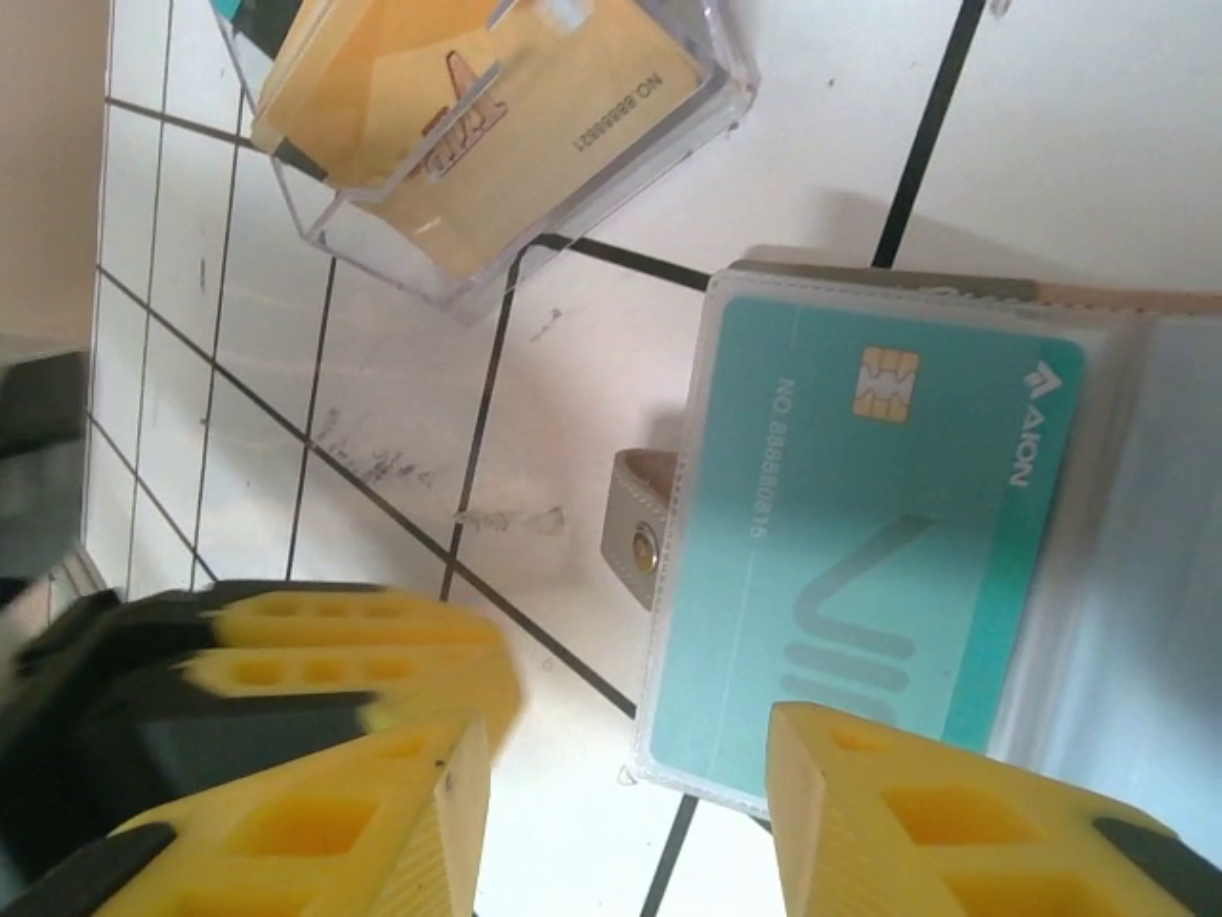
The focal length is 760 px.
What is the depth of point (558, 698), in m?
0.20
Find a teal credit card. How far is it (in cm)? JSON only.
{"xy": [871, 488], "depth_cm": 12.1}
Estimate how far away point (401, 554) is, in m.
0.25
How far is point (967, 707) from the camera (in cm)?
11.9
